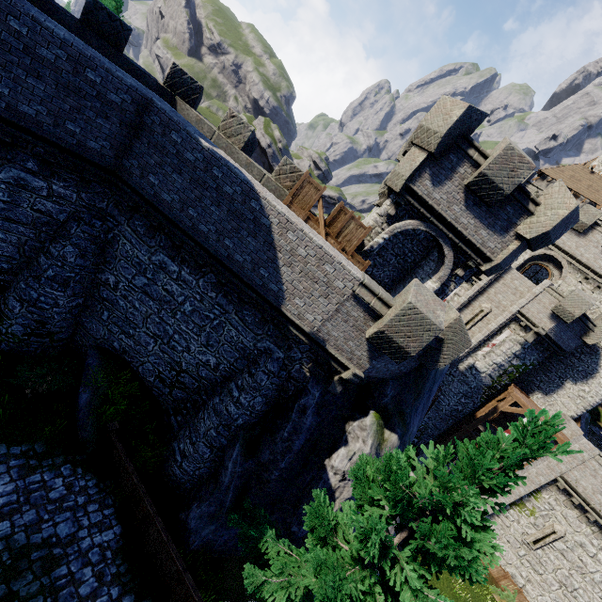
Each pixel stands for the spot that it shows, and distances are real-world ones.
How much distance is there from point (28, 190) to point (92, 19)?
631cm

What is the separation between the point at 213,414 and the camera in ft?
37.4

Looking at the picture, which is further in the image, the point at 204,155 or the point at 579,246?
the point at 579,246

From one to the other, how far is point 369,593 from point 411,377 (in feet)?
24.0

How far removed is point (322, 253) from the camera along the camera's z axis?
929 cm

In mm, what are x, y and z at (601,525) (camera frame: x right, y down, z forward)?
(18175, 13567, 18203)

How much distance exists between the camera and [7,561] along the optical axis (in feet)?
24.8

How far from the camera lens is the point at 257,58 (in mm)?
78750

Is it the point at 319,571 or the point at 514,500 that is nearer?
the point at 319,571

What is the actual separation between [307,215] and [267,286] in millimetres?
4073

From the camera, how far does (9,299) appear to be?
1072 cm

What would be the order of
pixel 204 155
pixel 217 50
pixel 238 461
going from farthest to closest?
pixel 217 50
pixel 238 461
pixel 204 155

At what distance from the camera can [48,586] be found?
7555 mm

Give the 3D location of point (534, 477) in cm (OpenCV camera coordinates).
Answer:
(1545, 1165, 1989)

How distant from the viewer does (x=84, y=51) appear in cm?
766

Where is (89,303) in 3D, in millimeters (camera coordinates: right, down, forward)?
(-8457, 94, 12055)

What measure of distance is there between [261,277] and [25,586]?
385 inches

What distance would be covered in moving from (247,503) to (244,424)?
252cm

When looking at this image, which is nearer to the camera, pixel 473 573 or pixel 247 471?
pixel 473 573

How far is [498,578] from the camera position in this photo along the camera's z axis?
20.8 m

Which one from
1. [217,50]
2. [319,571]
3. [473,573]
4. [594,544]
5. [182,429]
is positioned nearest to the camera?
[473,573]

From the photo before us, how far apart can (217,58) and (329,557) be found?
97817mm

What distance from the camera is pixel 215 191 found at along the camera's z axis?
931cm
